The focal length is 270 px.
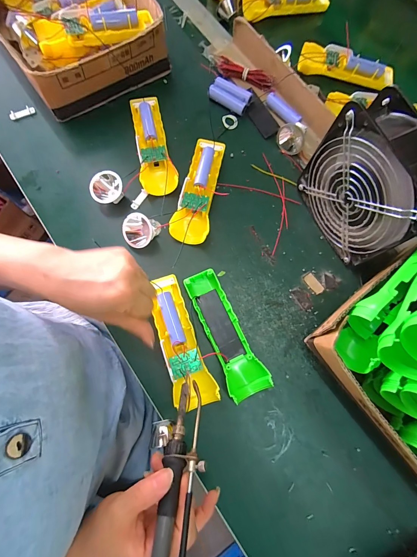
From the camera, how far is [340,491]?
298mm

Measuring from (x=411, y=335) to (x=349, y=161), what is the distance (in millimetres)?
191

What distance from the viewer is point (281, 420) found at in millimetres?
322

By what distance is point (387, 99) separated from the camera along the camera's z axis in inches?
11.09

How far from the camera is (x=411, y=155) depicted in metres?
0.252

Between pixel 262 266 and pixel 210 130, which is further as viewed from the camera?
pixel 210 130

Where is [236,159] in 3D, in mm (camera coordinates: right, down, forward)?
(45, -185, 423)

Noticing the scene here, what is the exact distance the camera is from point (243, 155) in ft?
1.394

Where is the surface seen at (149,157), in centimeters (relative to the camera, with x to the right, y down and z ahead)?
(-8.2, -17.0, 38.2)

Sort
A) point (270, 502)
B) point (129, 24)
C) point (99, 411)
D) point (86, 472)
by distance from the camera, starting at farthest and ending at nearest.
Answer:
1. point (129, 24)
2. point (270, 502)
3. point (99, 411)
4. point (86, 472)

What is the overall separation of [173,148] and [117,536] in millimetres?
458

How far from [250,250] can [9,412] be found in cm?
31.0

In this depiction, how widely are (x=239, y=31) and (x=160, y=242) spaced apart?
373mm

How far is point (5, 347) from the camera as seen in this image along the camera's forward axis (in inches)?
7.21

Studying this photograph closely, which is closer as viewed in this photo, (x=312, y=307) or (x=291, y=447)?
(x=291, y=447)

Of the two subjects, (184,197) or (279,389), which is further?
(184,197)

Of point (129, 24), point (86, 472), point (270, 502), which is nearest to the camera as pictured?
point (86, 472)

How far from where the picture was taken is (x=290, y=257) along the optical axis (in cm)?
38.0

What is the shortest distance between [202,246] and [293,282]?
13.8 centimetres

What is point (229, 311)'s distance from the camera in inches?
13.39

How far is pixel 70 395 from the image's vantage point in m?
0.218

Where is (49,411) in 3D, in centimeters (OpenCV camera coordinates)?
(-11.7, 9.8, 19.5)

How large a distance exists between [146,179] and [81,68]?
161 mm
